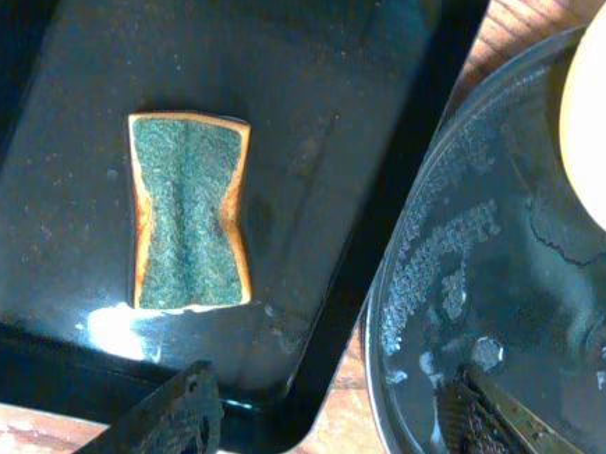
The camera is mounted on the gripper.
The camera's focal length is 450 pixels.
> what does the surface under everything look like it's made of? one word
wood
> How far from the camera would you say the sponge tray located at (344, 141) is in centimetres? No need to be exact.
24cm
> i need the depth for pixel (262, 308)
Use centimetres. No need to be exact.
25cm
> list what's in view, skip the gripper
sponge, black tray, wet clear round dish or lid, part of a white rounded object
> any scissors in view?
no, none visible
